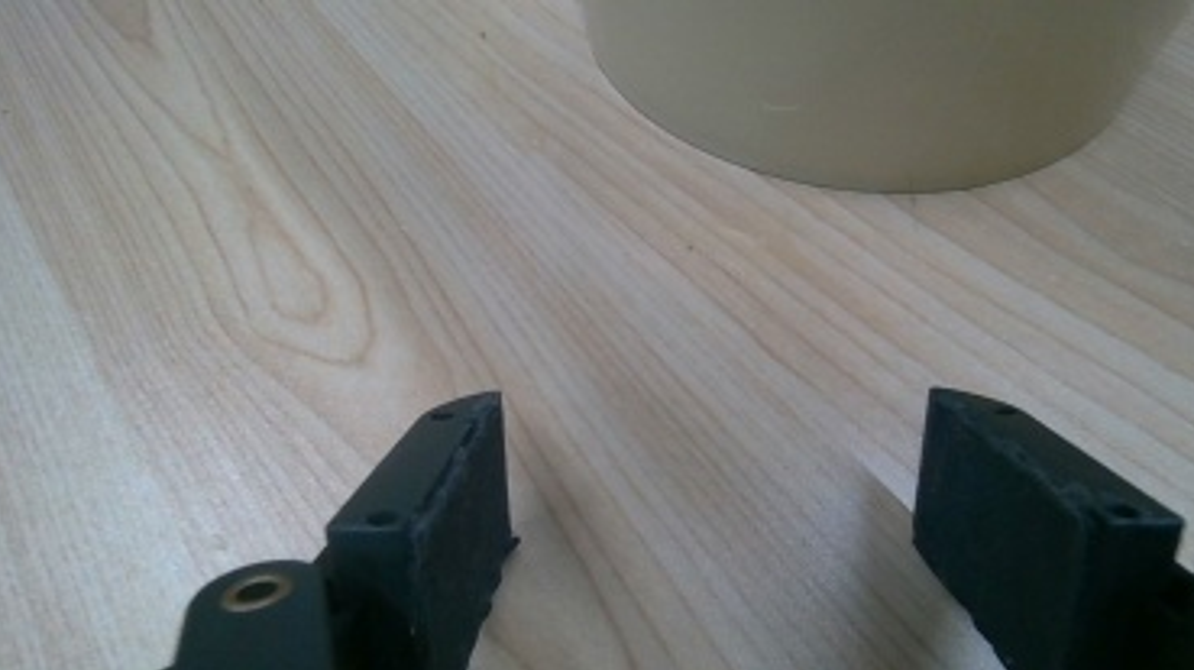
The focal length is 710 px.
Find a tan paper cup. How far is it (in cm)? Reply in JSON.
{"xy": [878, 95], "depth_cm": 12.6}
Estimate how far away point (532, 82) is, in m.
0.162
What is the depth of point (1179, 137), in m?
0.150
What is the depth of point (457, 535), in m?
0.066
